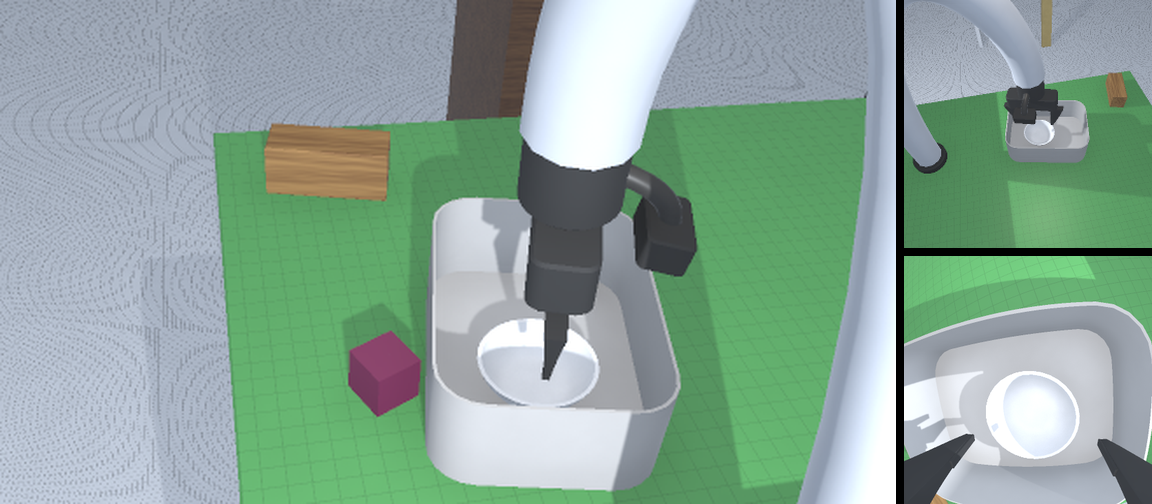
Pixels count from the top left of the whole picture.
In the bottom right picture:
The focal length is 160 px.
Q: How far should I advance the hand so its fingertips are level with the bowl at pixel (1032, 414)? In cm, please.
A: About 6.4 centimetres
